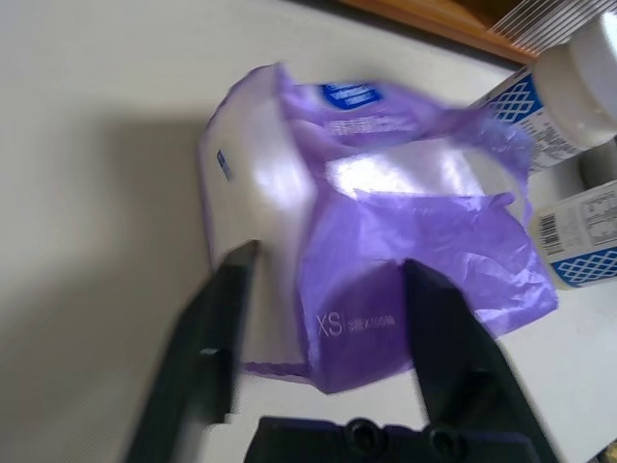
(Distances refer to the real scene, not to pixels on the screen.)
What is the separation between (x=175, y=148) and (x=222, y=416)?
10.2cm

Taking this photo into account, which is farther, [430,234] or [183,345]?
[430,234]

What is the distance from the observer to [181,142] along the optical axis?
0.148 meters

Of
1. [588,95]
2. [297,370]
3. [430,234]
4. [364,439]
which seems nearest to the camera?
[364,439]

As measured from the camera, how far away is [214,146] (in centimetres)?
13.1

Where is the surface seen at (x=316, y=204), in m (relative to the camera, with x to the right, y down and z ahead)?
(0.002, -0.008, 0.109)

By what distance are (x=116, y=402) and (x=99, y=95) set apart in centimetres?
10.8

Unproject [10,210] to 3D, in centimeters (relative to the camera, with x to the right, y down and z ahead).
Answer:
(-9.1, -0.7, 11.4)

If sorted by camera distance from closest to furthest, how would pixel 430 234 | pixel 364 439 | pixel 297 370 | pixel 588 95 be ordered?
pixel 364 439, pixel 297 370, pixel 430 234, pixel 588 95

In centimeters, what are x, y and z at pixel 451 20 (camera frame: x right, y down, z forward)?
(10.4, -15.5, 27.3)

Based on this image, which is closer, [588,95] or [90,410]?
[90,410]

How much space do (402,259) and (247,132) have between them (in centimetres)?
6.4

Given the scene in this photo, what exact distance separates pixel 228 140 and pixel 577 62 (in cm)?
17.7

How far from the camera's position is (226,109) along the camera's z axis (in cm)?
13.1

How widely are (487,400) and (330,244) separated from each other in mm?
53

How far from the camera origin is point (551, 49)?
19.7cm

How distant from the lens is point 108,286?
0.120m

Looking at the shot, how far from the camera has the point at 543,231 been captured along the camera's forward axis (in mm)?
268

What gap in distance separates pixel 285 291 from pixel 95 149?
8.7 cm

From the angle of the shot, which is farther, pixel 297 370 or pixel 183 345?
pixel 297 370

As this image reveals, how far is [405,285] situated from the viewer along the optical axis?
0.115 meters

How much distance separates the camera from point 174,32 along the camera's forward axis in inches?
6.54

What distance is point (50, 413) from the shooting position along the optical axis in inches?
4.13
